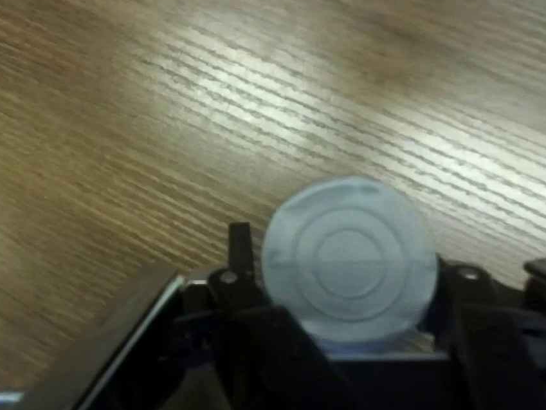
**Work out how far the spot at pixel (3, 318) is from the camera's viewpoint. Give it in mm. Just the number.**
183

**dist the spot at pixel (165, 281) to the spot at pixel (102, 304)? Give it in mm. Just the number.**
76

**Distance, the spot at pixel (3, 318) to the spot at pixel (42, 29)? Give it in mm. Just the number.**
122

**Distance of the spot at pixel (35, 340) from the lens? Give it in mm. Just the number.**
181

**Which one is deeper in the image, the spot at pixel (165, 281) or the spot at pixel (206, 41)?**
spot at pixel (206, 41)

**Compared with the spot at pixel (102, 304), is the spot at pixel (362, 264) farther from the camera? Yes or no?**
no

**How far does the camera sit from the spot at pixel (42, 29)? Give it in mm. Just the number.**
196

